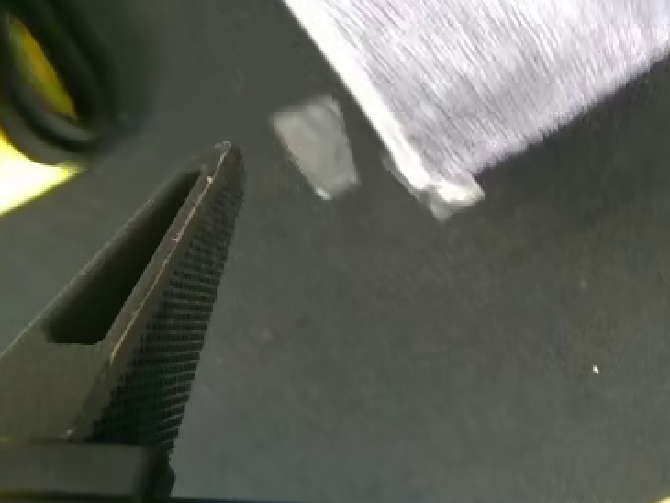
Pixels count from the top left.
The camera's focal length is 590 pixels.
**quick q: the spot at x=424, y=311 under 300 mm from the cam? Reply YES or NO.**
YES

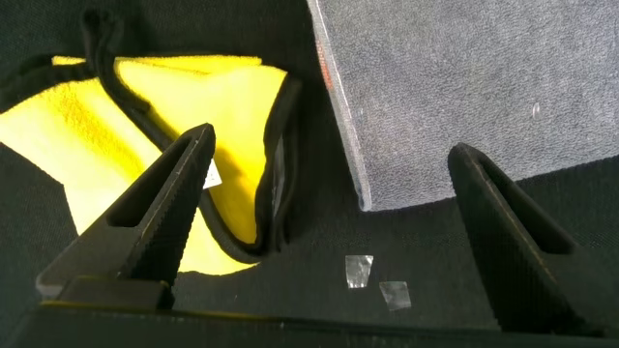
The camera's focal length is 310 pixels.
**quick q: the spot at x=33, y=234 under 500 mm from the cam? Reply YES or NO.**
YES

